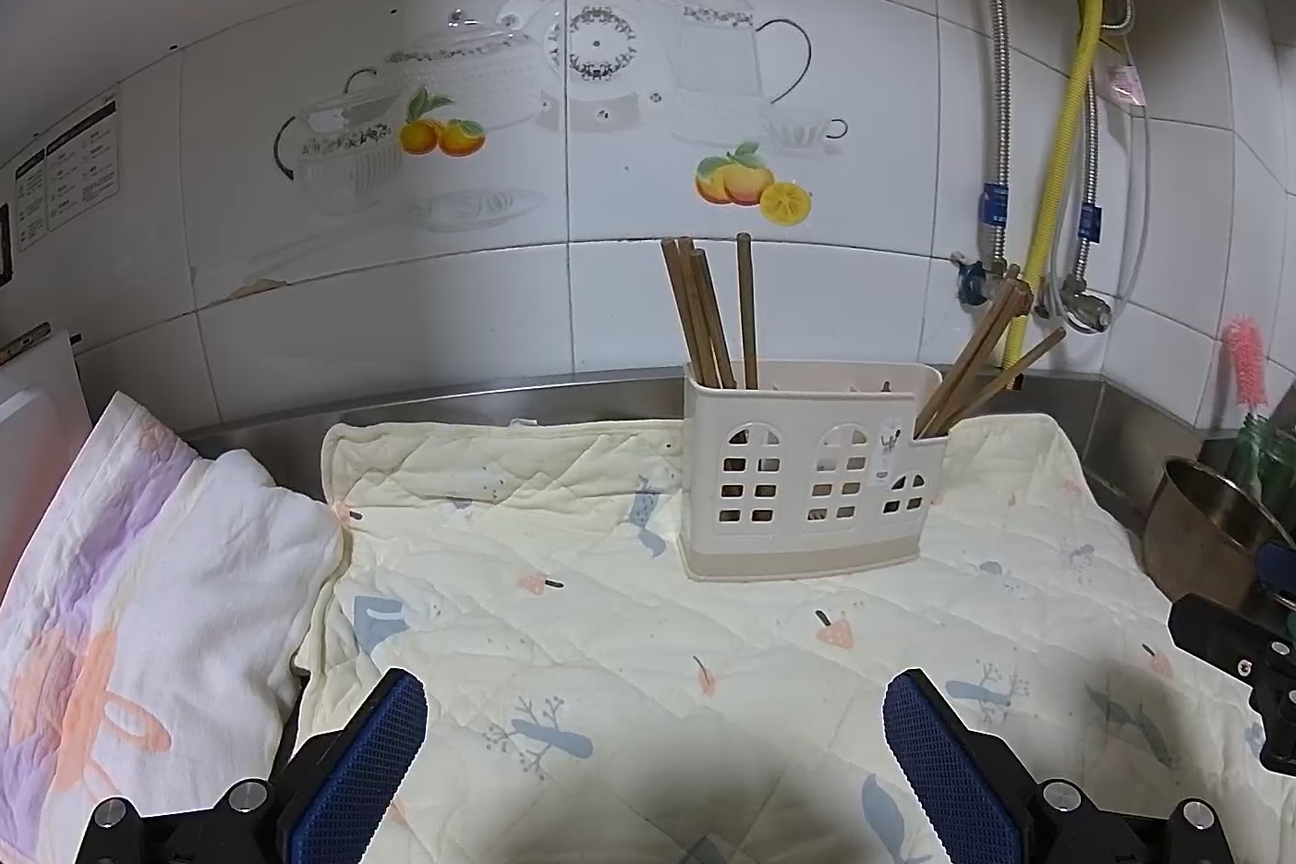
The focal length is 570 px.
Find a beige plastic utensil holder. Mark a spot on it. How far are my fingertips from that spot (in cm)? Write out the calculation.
Where the fingertips would meet: at (653, 662), depth ≈ 13.1 cm
Beige plastic utensil holder: at (805, 473), depth ≈ 36.5 cm
Forward = object depth - fingertip depth = 36.5 - 13.1 = 23.4 cm
Right of the fingertips ≈ 10.0 cm
Down from the fingertips ≈ -6.1 cm
Total distance = √(forward² + right² + down²) = √(23.4² + 10.0² + (-6.1)²) = 26.2 cm
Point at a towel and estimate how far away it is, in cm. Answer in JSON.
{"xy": [179, 553], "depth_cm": 27.2}
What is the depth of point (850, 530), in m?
0.396
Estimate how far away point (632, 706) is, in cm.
30.8
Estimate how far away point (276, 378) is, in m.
0.398
